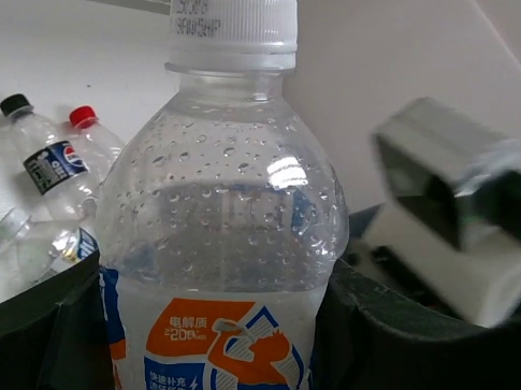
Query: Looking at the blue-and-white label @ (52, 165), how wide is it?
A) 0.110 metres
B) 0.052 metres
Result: B
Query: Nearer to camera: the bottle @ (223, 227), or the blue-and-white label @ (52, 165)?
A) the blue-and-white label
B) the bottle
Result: B
